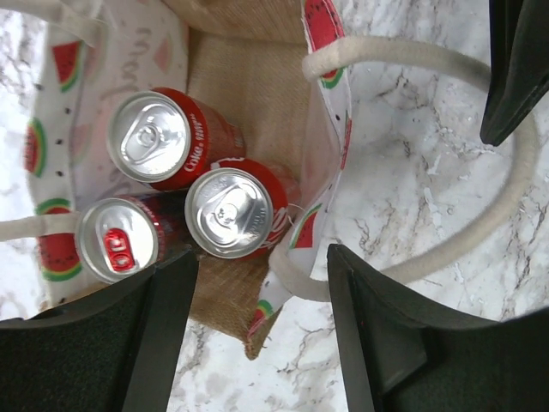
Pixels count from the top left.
- How far must I push the gripper forward so the fingertips line up with the bag located at (246, 46)? Roughly is fine.
- 216 mm in the pointing direction.
- Which side would I find the bag located at (246, 46) on relative to my fingers, left or right?
- Easy: left.
- left or right of the jaws: the red cola can located at (166, 136)
- Left for the red cola can located at (166, 136).
- Let me know the depth of the red cola can located at (166, 136). Roughly is fine.
- 199 mm or so.
